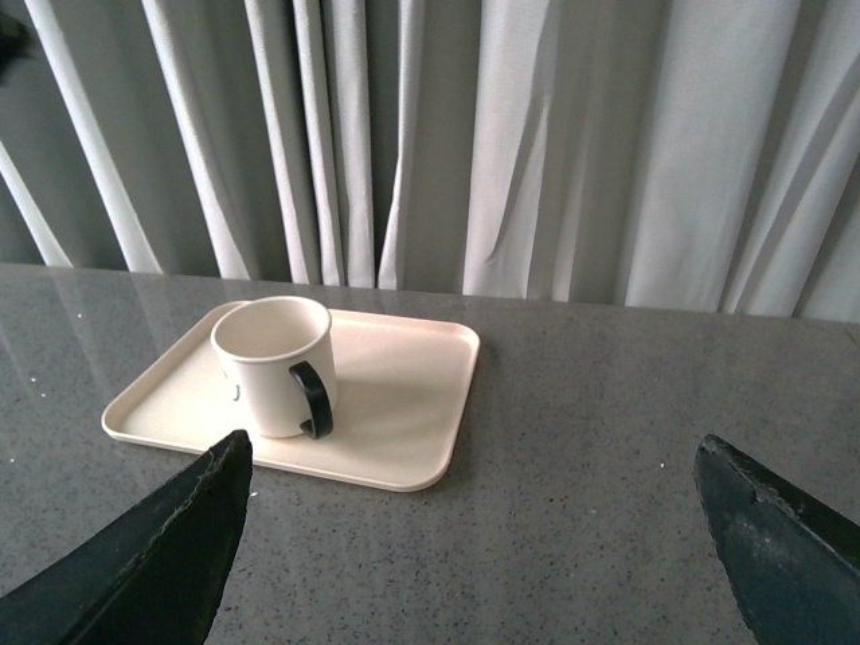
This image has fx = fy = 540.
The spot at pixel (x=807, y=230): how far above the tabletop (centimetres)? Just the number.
11.4
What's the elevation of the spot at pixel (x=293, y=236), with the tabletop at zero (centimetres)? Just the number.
6.7
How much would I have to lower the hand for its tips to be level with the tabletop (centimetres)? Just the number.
23.9
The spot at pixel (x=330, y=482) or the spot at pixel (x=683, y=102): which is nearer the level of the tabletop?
spot at pixel (x=330, y=482)
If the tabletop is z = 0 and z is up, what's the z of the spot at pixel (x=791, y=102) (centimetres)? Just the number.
22.9
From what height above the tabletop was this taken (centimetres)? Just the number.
31.2
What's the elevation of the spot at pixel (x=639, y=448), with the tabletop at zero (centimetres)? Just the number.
0.0
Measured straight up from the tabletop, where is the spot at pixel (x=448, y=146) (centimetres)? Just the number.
17.6
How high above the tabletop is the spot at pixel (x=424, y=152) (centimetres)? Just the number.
17.0
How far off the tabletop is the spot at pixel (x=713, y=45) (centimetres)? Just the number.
27.4
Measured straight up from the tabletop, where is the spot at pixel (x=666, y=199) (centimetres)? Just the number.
13.5
